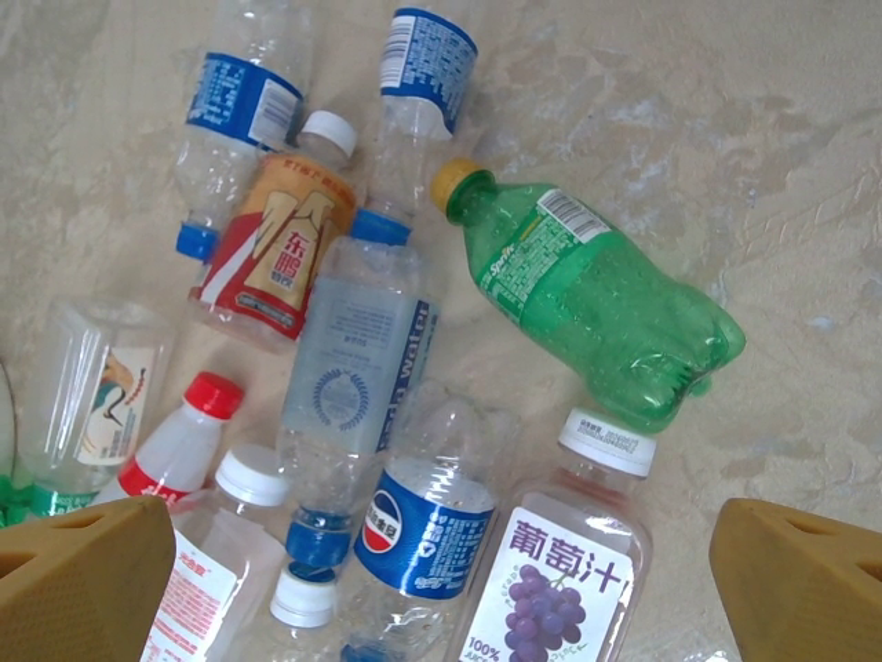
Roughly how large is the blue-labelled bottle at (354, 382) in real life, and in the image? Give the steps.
True size ~ 17.6 cm
Edge pixels: (308, 564), (396, 223)
Size in the image = sqrt((396 - 308)**2 + (564 - 223)**2) = 352 px
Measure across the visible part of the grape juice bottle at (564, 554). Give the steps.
True size ~ 6.3 cm
Edge pixels: (495, 529), (642, 584)
Size in the image = sqrt((642 - 495)**2 + (584 - 529)**2) = 157 px
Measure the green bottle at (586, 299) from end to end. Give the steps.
True size ~ 15.9 cm
Edge pixels: (432, 183), (705, 389)
Size in the image = sqrt((705 - 432)**2 + (389 - 183)**2) = 342 px
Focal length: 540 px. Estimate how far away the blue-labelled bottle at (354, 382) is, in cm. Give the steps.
Depth = focal length * true size / size in the image = 540 * 17.6 / 352 = 27.0 cm
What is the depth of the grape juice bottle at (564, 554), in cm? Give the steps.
Depth = focal length * true size / size in the image = 540 * 6.3 / 157 = 21.7 cm
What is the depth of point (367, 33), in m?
0.333
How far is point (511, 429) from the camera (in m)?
0.243
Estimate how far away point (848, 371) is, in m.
0.237
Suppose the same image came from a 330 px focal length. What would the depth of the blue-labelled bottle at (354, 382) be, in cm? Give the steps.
Depth = focal length * true size / size in the image = 330 * 17.6 / 352 = 16.5 cm
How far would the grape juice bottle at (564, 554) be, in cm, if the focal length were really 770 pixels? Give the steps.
Depth = focal length * true size / size in the image = 770 * 6.3 / 157 = 30.9 cm
